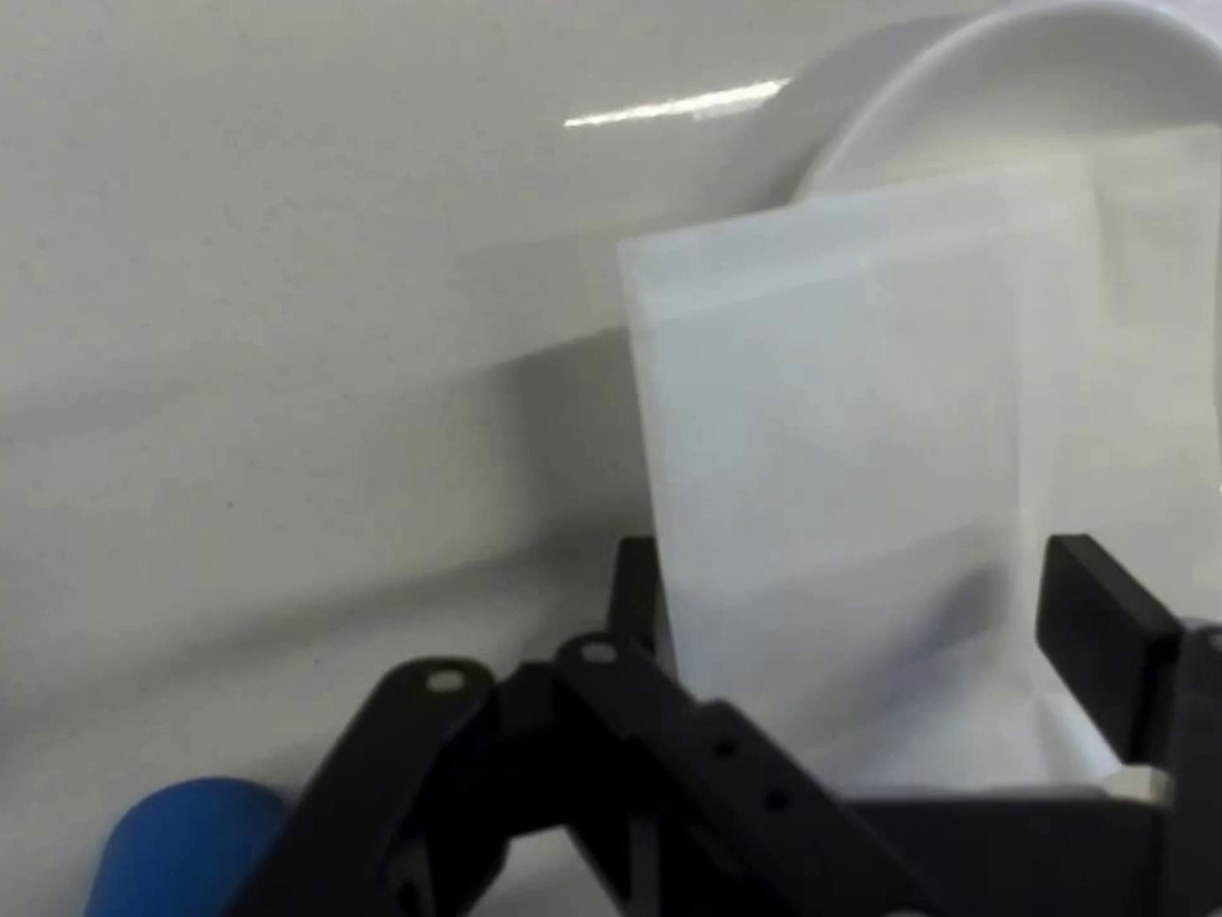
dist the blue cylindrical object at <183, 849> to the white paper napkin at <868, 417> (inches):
5.0
